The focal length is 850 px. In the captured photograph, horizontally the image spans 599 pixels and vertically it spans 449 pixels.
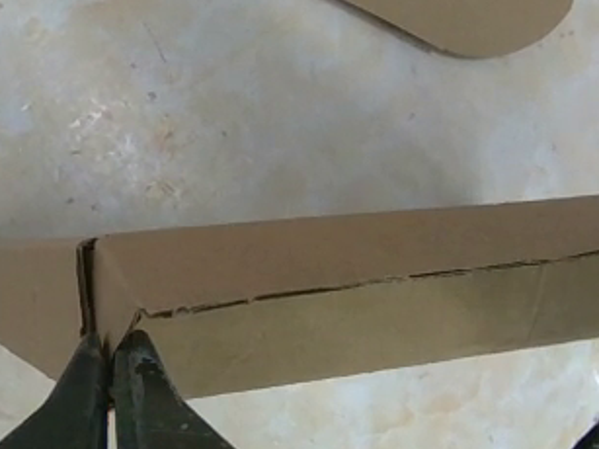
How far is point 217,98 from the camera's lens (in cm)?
30.7

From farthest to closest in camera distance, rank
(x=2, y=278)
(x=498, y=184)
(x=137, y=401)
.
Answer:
1. (x=498, y=184)
2. (x=2, y=278)
3. (x=137, y=401)

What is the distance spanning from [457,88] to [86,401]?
0.28 meters

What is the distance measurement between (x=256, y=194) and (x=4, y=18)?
0.357 feet

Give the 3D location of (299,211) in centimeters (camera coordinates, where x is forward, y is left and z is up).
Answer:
(32.2, 0.1, 0.5)

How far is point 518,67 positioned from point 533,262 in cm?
20.7

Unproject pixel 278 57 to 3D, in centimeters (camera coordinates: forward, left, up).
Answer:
(32.0, 0.9, 6.2)

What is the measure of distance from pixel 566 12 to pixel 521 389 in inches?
6.22

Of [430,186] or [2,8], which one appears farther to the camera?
[430,186]

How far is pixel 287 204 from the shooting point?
1.050 feet

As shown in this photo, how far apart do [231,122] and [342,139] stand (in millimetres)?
47

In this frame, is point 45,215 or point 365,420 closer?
point 45,215

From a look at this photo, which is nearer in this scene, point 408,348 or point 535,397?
point 408,348

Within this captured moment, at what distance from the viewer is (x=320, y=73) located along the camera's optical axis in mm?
329

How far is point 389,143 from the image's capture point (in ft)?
1.13

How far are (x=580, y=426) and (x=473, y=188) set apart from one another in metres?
0.11

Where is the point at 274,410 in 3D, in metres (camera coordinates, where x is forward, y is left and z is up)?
(0.314, 0.010, -0.069)

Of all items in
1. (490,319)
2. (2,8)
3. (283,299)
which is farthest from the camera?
(2,8)

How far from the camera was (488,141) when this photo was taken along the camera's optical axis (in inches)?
14.47

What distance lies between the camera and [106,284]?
156mm

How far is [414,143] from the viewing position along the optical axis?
1.147ft

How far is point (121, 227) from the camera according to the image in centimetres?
28.6

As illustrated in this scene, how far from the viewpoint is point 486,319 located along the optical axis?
18.5 centimetres
